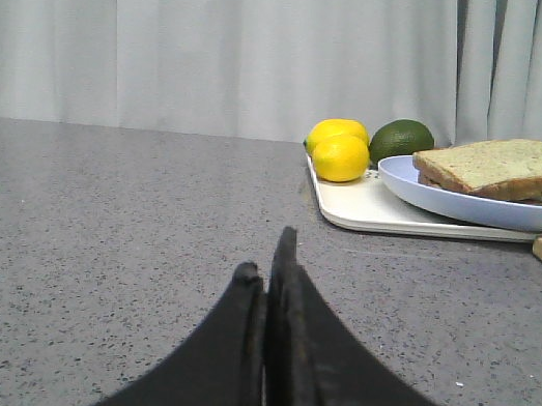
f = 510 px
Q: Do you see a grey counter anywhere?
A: Yes
